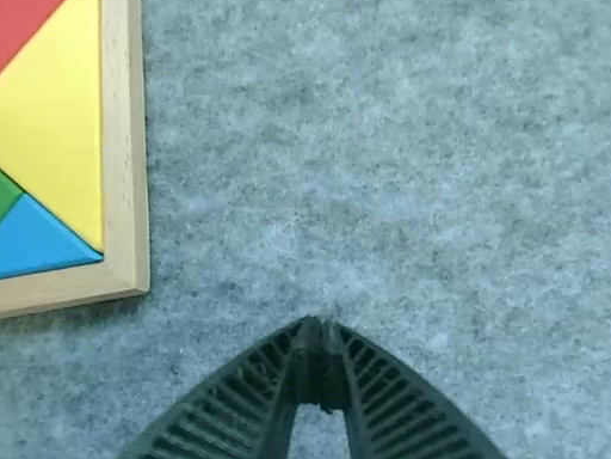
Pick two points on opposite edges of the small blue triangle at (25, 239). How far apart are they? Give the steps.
True size: about 2.2 cm
Edge pixels: (19, 199), (31, 273)
Size in the image = sqrt((31 - 19)^2 + (273 - 199)^2) = 75 px
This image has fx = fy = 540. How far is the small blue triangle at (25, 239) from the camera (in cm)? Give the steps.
Depth = focal length * true size / size in the image = 540 * 2.2 / 75 = 15.8 cm
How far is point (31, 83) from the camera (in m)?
0.17
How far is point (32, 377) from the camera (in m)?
0.15
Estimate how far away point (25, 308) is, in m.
0.15
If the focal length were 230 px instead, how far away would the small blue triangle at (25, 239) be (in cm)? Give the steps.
Depth = focal length * true size / size in the image = 230 * 2.2 / 75 = 6.7 cm
